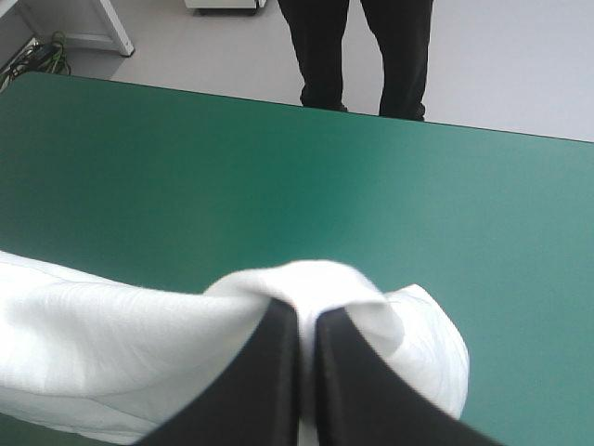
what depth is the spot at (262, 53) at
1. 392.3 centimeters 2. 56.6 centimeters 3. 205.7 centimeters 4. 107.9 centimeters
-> 3
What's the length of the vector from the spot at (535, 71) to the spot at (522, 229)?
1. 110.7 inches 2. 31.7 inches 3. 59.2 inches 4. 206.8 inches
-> 3
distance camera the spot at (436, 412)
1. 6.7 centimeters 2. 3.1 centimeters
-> 1
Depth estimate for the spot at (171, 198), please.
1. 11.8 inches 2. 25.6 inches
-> 2
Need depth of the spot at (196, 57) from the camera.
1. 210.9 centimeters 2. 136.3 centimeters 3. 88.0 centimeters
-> 1
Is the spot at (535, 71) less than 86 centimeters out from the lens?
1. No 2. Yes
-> 1
